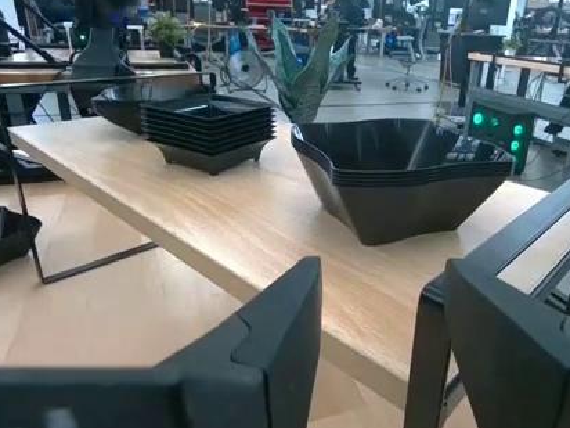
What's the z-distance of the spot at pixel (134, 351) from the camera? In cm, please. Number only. 34.1
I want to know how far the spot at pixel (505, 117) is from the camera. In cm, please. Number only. 307.2
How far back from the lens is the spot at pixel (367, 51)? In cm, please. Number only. 457.6
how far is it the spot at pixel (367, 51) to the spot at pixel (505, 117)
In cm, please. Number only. 193.9
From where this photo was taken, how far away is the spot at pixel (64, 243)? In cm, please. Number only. 48.6
